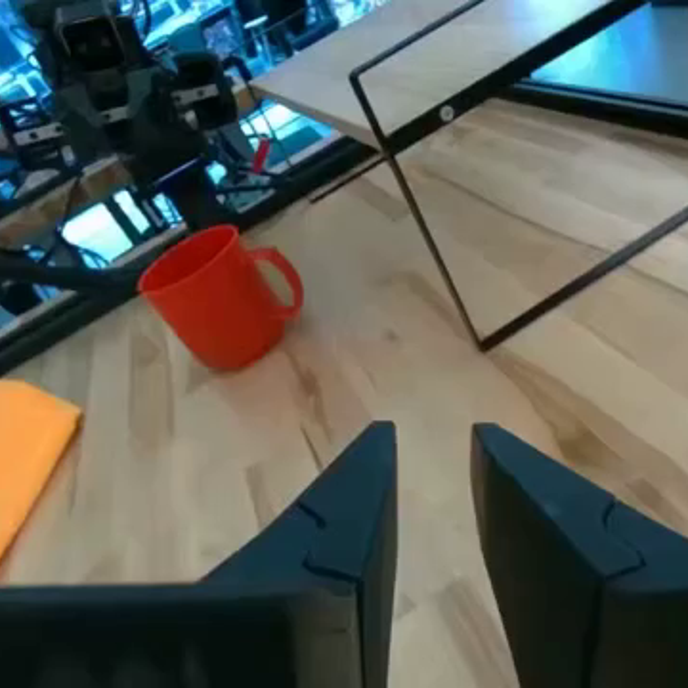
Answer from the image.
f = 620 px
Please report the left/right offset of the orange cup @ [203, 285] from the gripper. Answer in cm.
Left by 14.7 cm.
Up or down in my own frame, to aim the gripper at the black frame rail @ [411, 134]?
Up.
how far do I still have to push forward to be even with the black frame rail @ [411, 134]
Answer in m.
Approx. 0.236 m.
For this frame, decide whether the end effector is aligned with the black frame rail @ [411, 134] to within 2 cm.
No.
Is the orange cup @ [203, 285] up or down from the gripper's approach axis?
Down.
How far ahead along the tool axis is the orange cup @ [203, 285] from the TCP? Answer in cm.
Approx. 34.4 cm.
